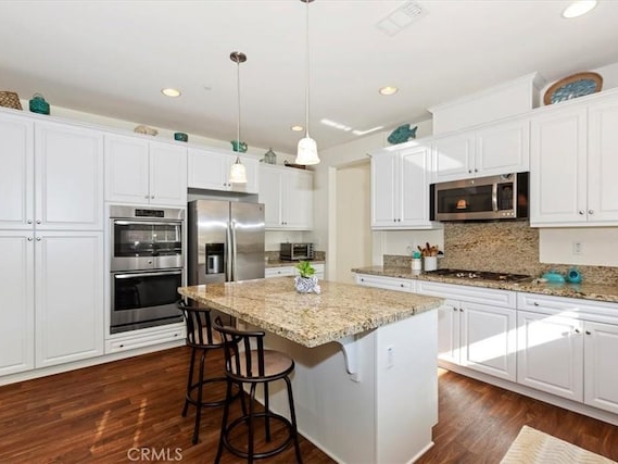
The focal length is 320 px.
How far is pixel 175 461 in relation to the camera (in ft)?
6.11

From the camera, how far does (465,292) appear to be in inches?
113

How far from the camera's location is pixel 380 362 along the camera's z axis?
1620 millimetres

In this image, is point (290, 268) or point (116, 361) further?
point (290, 268)

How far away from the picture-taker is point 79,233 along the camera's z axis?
3092 millimetres

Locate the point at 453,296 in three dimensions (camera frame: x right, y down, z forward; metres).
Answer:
(1.31, 0.58, 2.94)

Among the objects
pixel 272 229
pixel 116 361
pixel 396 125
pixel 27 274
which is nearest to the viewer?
pixel 27 274

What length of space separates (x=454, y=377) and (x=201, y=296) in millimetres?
2362

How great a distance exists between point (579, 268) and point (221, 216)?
11.6ft

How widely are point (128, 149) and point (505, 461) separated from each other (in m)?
3.80

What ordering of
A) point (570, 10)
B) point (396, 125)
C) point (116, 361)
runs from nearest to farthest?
1. point (570, 10)
2. point (116, 361)
3. point (396, 125)

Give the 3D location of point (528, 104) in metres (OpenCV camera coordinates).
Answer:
(1.89, -1.09, 2.78)

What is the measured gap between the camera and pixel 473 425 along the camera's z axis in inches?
86.2

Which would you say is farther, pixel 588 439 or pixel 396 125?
pixel 396 125

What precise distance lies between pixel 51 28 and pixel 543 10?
312 centimetres

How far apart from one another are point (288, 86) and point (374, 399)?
259cm

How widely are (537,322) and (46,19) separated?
3954 millimetres

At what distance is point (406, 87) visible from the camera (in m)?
2.97

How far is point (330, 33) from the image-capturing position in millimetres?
2180

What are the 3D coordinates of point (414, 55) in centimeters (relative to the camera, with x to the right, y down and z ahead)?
(80, -133, 245)

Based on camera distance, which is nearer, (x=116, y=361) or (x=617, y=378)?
(x=617, y=378)

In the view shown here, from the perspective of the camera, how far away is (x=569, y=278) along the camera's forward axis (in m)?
2.68

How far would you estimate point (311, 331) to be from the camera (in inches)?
51.5
